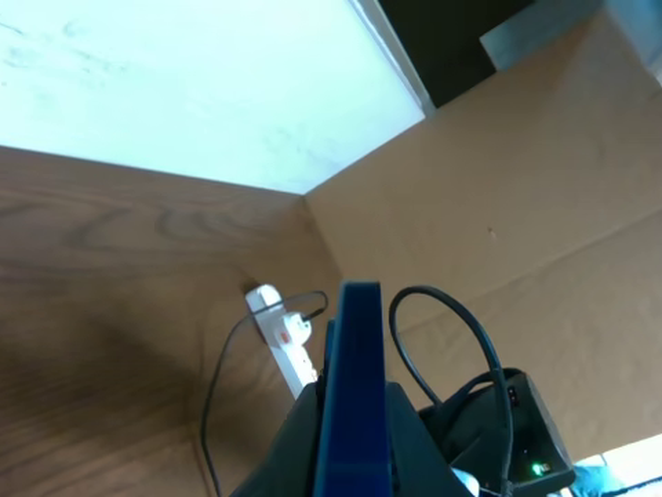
Input: Is the point at (297, 49) in excess of 40 cm from the lens?
Output: yes
Input: I'd like to know which is nearer the camera: the point at (395, 372) or the point at (615, 111).
Output: the point at (615, 111)
Input: Tell me: the point at (235, 276) or the point at (102, 283), which is nearer the camera?
Output: the point at (102, 283)
Input: Is it the point at (636, 188) or the point at (422, 274) that's farther from the camera?
Output: the point at (422, 274)
Input: What's the distance between the point at (615, 111) and the point at (395, 372) (centimeters)?
Output: around 72.2 cm
Input: How far apart are the point at (422, 274) and the point at (235, 276) in real space, point to point (centimeters)?
Output: around 47.3 cm
